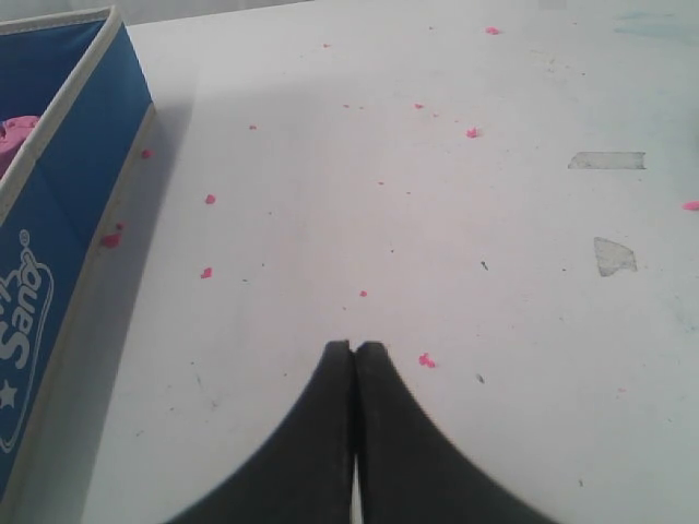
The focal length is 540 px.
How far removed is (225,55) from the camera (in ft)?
1.86

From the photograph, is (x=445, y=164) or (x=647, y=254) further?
(x=445, y=164)

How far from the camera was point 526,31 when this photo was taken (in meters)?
0.54

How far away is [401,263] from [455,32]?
0.33 m

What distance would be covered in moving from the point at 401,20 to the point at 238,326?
16.52 inches

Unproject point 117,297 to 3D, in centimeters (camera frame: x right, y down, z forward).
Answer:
(-14.1, 3.6, 33.0)

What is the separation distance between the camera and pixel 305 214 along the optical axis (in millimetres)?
369

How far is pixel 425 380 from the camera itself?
268mm

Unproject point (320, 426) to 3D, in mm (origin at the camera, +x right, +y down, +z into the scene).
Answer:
(-4, 28, 82)

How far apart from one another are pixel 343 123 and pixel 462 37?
7.28 inches

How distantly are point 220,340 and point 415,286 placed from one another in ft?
0.38

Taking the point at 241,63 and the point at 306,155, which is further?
the point at 241,63

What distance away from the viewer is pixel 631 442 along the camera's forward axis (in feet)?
0.78

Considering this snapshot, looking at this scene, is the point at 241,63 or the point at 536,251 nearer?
the point at 536,251

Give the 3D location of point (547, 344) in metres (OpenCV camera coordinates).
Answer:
(0.102, 0.054, 0.277)

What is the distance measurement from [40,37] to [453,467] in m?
0.48

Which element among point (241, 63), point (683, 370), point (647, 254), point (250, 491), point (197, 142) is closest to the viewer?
point (250, 491)

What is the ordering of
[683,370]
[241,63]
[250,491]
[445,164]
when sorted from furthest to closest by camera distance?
1. [241,63]
2. [445,164]
3. [683,370]
4. [250,491]

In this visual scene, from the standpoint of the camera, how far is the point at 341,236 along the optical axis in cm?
34.9

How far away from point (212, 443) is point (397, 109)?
306mm

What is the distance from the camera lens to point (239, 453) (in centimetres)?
25.2

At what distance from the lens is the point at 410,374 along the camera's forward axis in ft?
0.89

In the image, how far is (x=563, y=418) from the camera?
24.8 centimetres
